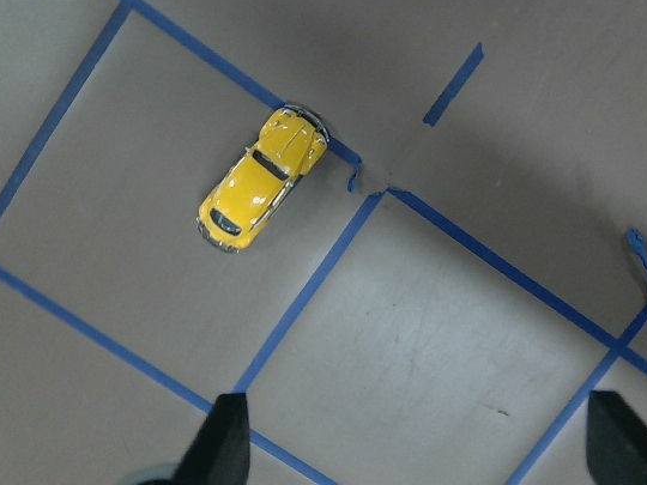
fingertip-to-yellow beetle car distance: 27.5 centimetres
